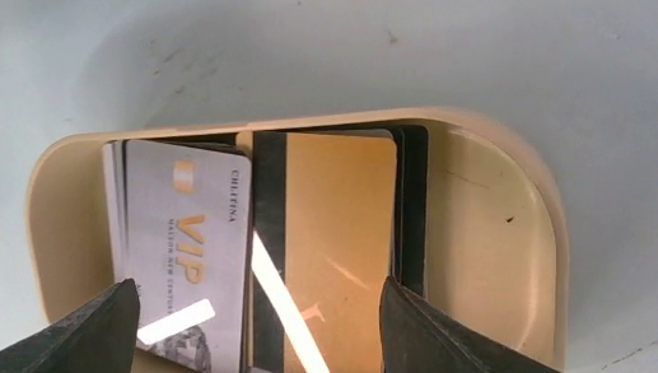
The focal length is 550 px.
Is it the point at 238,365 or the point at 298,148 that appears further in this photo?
the point at 238,365

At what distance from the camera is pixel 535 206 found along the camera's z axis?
0.172 m

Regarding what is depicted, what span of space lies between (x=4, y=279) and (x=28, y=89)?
0.361ft

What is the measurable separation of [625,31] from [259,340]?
14.6 centimetres

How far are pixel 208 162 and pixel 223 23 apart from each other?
0.055 metres

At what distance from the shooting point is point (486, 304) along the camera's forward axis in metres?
0.183

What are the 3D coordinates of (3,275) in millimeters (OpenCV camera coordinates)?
(-182, 49, 283)

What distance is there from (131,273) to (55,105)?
94 millimetres

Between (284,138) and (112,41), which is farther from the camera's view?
(112,41)

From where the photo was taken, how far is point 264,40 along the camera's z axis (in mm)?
200

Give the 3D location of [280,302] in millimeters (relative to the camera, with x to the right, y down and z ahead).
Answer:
(-17, 40, 187)

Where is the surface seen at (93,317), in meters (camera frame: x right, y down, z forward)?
(-0.048, 0.027, 0.106)

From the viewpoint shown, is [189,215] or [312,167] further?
[189,215]

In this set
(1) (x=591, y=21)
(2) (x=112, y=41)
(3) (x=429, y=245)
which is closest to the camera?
(1) (x=591, y=21)

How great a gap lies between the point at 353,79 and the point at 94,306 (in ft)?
0.375

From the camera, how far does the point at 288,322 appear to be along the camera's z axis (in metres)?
0.187

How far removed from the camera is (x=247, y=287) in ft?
0.627

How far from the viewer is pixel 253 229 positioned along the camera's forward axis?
18.6cm

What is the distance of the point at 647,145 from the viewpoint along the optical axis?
16.2 cm

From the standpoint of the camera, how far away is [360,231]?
172 mm

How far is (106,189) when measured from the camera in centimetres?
21.6

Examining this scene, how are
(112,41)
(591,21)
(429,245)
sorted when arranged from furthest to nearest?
(112,41)
(429,245)
(591,21)

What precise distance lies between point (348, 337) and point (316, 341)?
0.040 feet
